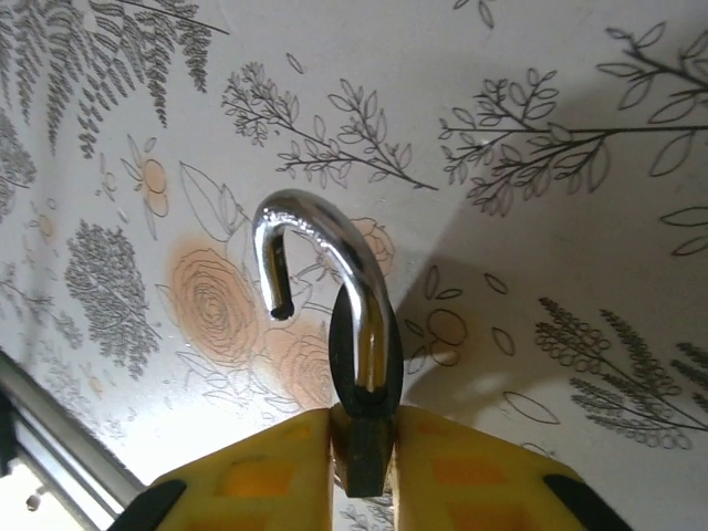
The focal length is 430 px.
What distance is the spot at pixel <87, 53> from the camera at (cm)?
Answer:
Approx. 13.1 centimetres.
How far from the camera would you say the spot at pixel <283, 430> is (cm)?
Answer:
Approx. 7.9 centimetres.
how far is it the spot at pixel <283, 430> to the spot at pixel <401, 71>
In cm, please.
Answer:
Approx. 7.1 centimetres.
Need depth of the spot at pixel <570, 120> from the camera. In cm, please.
Answer:
Approx. 7.0 centimetres.
The spot at pixel <437, 330> is how far from the spot at pixel <87, 53> (cm)?
Answer:
Approx. 13.3 centimetres.
Estimate depth: the spot at pixel <382, 207>. In cm, please.
Answer:
Approx. 9.3 centimetres.
Give me the range from the camera to the spot at pixel <87, 179>. In cm, please.
Answer:
Approx. 15.0 centimetres.
